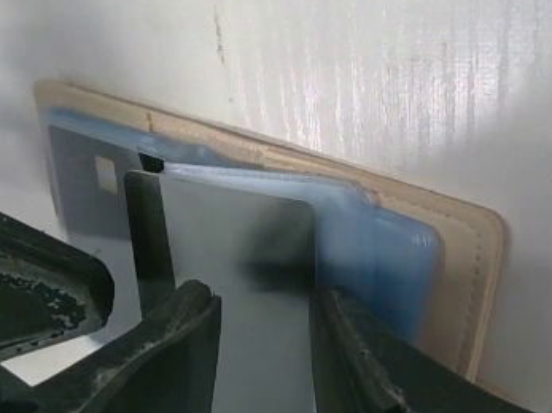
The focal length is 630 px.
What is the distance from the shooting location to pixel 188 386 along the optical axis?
100 millimetres

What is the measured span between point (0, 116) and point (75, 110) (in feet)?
0.195

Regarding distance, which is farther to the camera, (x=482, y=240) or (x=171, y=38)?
(x=171, y=38)

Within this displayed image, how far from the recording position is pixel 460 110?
0.117 m

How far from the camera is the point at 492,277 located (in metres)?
0.124

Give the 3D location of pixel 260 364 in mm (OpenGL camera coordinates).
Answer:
(-4, -44, -175)

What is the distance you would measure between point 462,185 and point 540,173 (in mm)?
16

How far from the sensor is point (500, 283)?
0.407 feet

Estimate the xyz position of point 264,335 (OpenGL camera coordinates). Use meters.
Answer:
(-0.003, -0.035, -0.170)

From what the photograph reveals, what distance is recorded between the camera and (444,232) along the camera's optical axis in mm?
127

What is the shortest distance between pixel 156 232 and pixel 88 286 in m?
0.031

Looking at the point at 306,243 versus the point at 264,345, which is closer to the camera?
the point at 306,243

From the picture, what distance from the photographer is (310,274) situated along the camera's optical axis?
153 millimetres

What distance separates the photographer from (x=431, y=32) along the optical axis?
0.378 ft

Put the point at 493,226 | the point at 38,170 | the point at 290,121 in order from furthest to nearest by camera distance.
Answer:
the point at 38,170, the point at 290,121, the point at 493,226

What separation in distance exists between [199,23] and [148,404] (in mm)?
106

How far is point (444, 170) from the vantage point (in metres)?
0.124

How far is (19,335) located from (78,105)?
78mm

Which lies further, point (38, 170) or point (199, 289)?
point (38, 170)

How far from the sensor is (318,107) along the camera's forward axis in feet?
0.455

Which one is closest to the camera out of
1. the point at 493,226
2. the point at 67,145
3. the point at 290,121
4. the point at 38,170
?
the point at 493,226

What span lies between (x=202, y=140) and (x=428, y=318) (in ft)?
0.243

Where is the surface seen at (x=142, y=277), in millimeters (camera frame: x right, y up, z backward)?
(-42, -22, -196)
